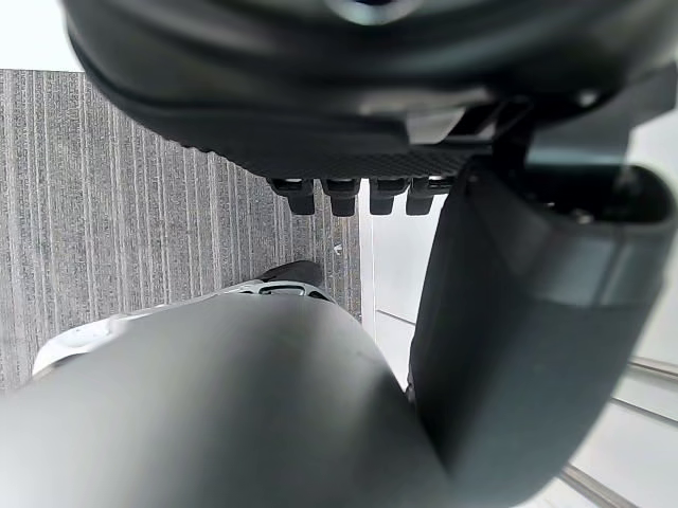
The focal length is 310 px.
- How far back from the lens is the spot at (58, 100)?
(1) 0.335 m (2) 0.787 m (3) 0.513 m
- 3
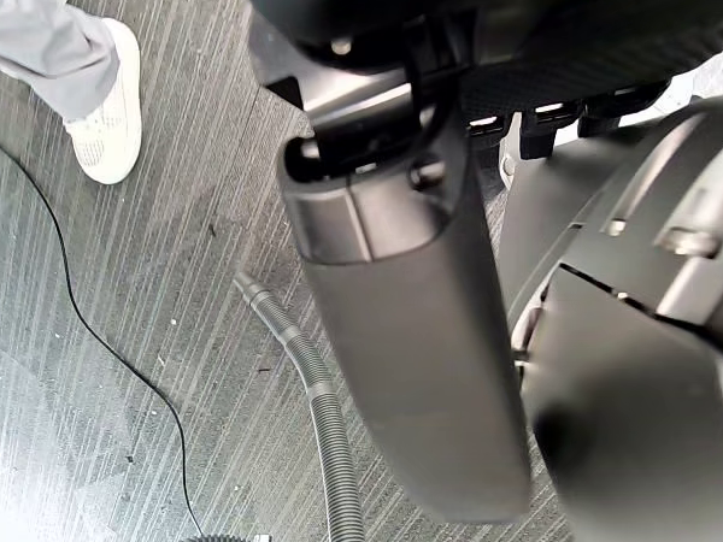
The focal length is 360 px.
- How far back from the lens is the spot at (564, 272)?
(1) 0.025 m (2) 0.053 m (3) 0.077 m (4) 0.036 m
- 3
